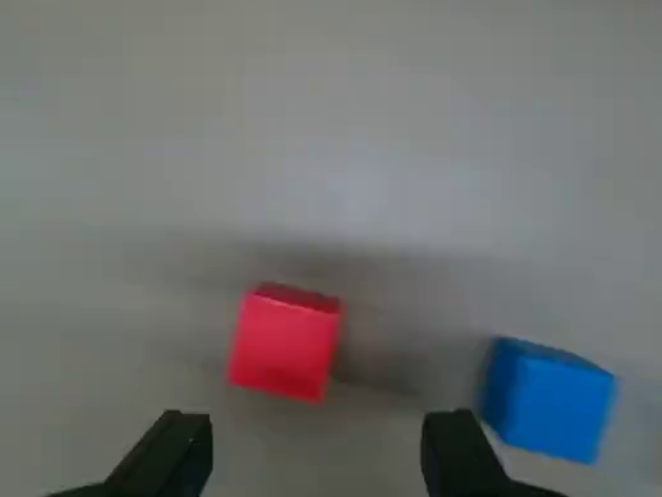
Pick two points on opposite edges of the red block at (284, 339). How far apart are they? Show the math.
Actual size ≈ 5.0 cm
Edge pixels: (237, 330), (333, 350)
Size in pixels = √((333 − 237)² + (350 − 330)²) = 98 px
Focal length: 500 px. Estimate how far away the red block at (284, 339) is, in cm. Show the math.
Depth = focal length × actual size / size in pixels = 500 × 5.0 / 98 = 25.5 cm
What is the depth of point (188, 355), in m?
0.300
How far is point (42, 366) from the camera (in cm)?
30.2
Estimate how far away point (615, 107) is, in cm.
28.6
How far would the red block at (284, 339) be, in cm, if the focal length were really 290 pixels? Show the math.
Depth = focal length × actual size / size in pixels = 290 × 5.0 / 98 = 14.8 cm
